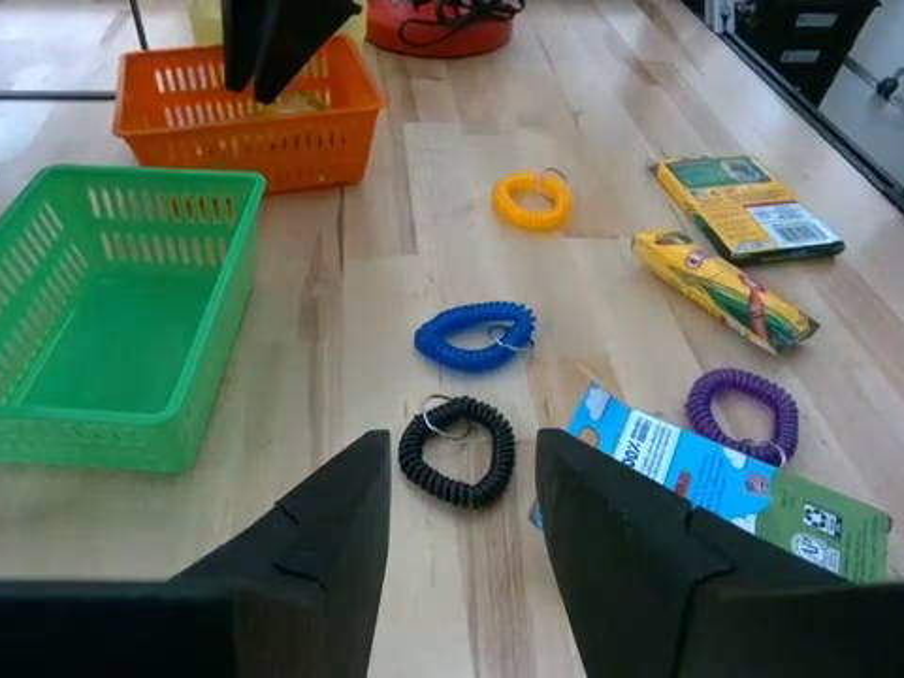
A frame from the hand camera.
**If the camera pans steadily, which direction, right or left, keeps the purple coil in view the longest?
A) right B) left**
A

**Would a leftward sideways sweep of the gripper, in the camera's view, be the direction that could clip the purple coil?
A) no B) yes**
A

